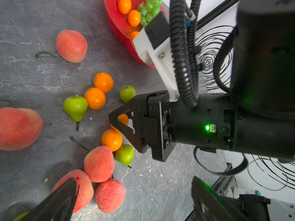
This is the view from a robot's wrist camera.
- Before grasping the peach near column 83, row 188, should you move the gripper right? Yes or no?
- no
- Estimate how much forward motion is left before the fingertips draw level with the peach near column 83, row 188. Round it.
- approx. 3 cm
